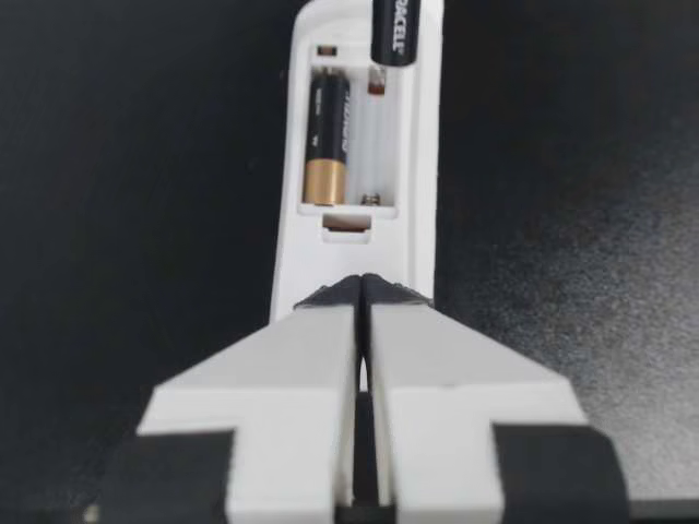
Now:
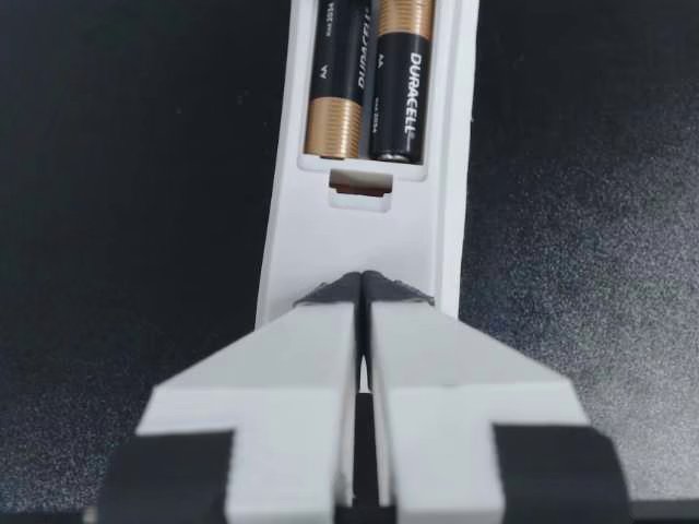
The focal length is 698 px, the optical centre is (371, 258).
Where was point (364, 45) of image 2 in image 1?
[345, 119]
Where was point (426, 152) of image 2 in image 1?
[397, 196]
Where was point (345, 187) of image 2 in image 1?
[335, 227]
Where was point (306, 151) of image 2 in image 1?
[303, 200]
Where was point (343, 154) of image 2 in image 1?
[332, 202]
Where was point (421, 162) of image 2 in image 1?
[393, 204]
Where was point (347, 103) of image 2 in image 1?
[334, 163]
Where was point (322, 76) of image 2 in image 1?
[314, 144]
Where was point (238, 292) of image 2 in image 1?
[256, 315]
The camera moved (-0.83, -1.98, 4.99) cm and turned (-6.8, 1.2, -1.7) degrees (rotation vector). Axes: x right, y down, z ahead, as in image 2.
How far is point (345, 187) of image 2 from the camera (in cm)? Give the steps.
In image 1: (335, 227)
Lens distortion: small
Corrected for the turn = (335, 227) rotated by (6.8, -1.2, 1.7) degrees = (322, 142)
Shift in y = 142 − 187 = -45 px
Pixels from centre = 142 − 258 = -116 px
Depth = (focal length × move down − pixels from centre × move ahead) ÷ shift = (698 × (-1.98) − (-116) × 4.99) ÷ (-45) = (-1382.04 − (-578.84)) ÷ (-45) = -803.2 ÷ (-45) = 17.8 cm
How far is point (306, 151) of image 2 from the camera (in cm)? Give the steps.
In image 1: (303, 200)
Lens distortion: small
Corrected for the turn = (303, 200) rotated by (6.8, -1.2, 1.7) degrees = (290, 113)
Shift in y = 113 − 151 = -38 px
Pixels from centre = 113 − 258 = -145 px
Depth = (focal length × move down − pixels from centre × move ahead) ÷ shift = (698 × (-1.98) − (-145) × 4.99) ÷ (-38) = (-1382.04 − (-723.55)) ÷ (-38) = -658.49 ÷ (-38) = 17.3 cm
